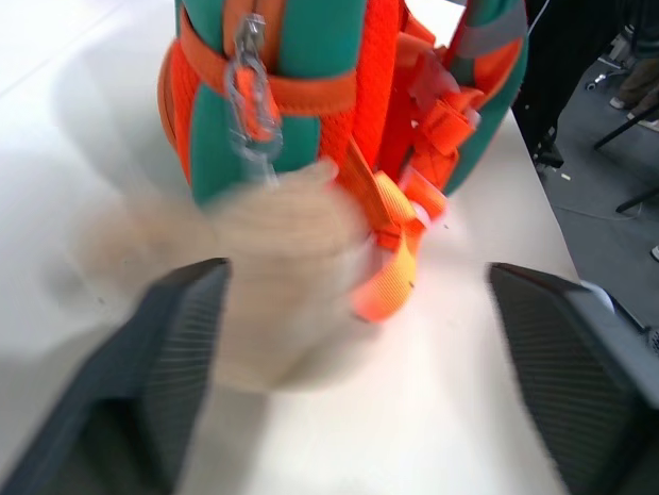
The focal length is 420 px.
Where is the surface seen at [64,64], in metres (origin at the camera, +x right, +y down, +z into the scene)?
(-0.195, -0.135, 0.304)

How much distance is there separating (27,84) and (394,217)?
27.3 cm

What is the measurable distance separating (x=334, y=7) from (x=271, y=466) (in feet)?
0.524

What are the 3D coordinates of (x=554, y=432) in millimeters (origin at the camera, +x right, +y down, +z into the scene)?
(41, 34, 75)

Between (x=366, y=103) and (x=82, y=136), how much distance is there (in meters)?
0.201

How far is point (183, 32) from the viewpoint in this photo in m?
0.141

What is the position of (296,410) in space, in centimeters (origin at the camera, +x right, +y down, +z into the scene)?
(-1.4, 6.7, 17.2)

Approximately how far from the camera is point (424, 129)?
203mm

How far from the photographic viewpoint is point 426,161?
0.681 feet

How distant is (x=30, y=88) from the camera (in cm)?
27.9

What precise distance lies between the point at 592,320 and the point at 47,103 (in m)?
0.326

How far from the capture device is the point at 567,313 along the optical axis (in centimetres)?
7.3

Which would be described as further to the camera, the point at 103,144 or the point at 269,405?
the point at 103,144

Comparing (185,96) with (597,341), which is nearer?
(597,341)

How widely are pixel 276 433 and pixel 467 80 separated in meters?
0.177

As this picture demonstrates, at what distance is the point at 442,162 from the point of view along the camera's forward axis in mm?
208

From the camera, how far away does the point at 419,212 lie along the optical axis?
7.82 inches

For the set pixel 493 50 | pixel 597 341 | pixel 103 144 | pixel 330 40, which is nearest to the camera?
pixel 597 341

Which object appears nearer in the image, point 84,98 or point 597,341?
point 597,341

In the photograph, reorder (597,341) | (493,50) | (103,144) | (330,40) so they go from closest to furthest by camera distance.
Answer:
(597,341)
(330,40)
(493,50)
(103,144)

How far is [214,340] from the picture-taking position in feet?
0.291

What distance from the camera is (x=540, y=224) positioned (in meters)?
0.310

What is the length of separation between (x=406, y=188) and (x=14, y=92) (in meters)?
0.266
